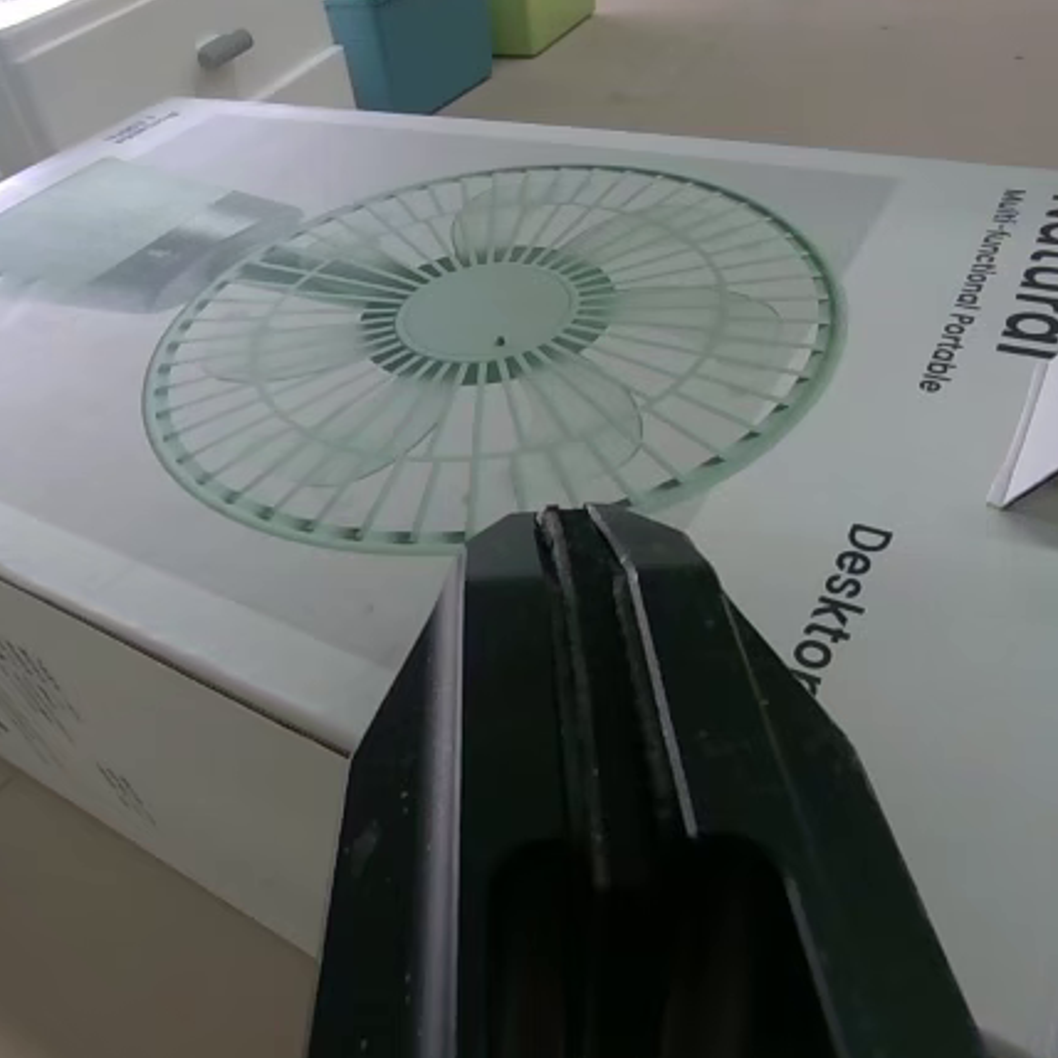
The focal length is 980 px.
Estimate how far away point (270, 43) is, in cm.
37.1
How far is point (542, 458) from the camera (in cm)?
12.5
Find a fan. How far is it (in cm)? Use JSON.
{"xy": [458, 352], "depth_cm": 14.6}
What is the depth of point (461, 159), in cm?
20.0
